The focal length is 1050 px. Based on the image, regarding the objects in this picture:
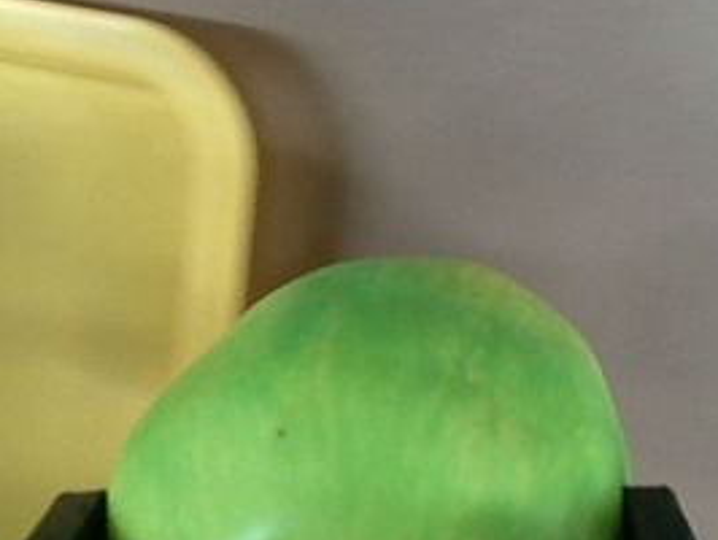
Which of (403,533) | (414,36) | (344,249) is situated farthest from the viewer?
(344,249)

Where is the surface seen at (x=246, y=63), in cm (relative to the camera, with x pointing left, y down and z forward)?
(3.1, -5.7, 28.6)

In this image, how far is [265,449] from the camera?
13.1 centimetres

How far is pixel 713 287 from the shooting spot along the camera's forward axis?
0.883 ft

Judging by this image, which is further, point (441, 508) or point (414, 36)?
point (414, 36)

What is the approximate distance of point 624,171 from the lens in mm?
266

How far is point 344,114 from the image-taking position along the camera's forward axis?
0.929ft

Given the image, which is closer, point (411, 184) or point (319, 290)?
point (319, 290)

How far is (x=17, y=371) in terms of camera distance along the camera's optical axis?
1.095 feet

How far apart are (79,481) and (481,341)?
0.229 m

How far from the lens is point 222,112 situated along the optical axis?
10.30 inches

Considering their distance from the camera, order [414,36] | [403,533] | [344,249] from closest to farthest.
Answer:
1. [403,533]
2. [414,36]
3. [344,249]

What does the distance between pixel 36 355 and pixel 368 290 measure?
0.205 meters

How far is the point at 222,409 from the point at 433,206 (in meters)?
0.156

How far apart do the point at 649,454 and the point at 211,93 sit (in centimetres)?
15.3

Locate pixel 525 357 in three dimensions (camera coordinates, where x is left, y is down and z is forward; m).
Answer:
(-0.023, 0.012, 0.143)

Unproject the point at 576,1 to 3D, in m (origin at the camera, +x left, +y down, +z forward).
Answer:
(-0.055, -0.068, 0.256)

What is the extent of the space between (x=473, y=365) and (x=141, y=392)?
0.664 feet

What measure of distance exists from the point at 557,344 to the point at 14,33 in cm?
18.4

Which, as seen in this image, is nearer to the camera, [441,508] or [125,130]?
[441,508]

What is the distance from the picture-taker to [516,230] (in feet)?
0.917

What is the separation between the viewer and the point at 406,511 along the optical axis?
0.412ft

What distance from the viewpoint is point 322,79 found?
11.09 inches
